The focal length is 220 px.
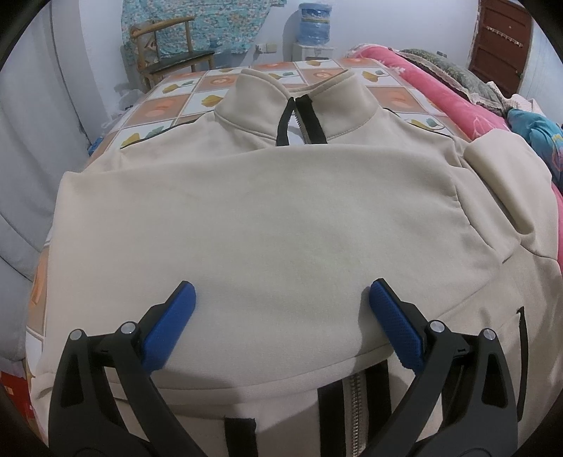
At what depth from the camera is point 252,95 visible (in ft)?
0.565

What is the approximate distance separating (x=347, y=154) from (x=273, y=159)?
58 millimetres

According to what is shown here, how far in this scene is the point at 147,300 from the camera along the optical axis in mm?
105

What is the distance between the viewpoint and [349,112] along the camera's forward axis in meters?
0.187

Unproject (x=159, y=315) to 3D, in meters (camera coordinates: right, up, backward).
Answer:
(-0.053, -0.039, -0.075)

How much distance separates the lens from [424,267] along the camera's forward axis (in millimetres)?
118

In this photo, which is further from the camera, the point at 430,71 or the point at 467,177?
the point at 430,71

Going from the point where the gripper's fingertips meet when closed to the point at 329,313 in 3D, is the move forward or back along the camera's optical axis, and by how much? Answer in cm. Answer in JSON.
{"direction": "back", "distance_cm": 2.6}

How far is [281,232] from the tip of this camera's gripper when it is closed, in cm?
3.0

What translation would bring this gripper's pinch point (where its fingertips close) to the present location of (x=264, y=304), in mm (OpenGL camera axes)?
(-10, -7, 22)

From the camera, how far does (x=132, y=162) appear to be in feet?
0.565

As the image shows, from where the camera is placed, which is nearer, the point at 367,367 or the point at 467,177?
the point at 367,367

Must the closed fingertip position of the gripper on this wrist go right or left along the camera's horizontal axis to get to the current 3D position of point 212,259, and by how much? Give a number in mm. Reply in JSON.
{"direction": "left", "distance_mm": 42}

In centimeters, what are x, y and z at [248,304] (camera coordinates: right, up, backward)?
(-1.9, -4.2, -10.8)

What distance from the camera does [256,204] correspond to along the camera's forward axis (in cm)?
14.3

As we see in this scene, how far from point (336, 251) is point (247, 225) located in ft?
0.187

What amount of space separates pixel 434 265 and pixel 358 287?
0.060 meters

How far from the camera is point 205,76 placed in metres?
0.348

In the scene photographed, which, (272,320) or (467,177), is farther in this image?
(467,177)

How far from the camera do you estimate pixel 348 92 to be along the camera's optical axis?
18.1 cm

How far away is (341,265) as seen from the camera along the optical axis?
0.120m

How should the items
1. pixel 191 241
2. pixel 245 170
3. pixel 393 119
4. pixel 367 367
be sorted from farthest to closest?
pixel 393 119 → pixel 245 170 → pixel 191 241 → pixel 367 367

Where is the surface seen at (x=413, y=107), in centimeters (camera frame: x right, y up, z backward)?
(21.6, 19.5, -27.3)

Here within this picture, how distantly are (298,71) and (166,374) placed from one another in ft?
1.567

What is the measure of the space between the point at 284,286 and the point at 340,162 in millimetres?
101

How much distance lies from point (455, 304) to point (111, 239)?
0.809ft

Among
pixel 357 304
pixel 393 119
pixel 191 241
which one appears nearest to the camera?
pixel 357 304
